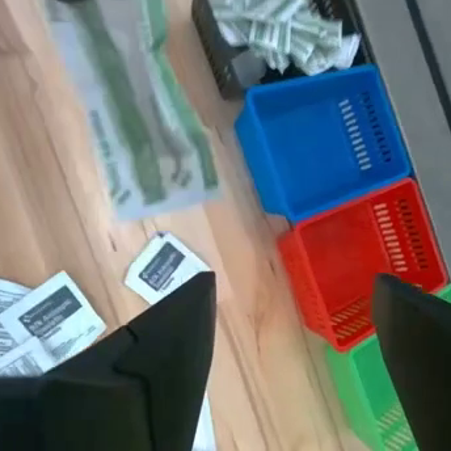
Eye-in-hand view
Carrying the dark label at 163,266 to the black bin at 334,3 means a horizontal move to the right in the frame.
If the robot picked up the dark label, it would carry it to the blue bin at 316,122 by moving it to the right in the frame.
best vertical move in the frame to get away from the black bin at 334,3: down
In image terms, the vertical direction the dark label must move to reach the black bin at 334,3 is up.
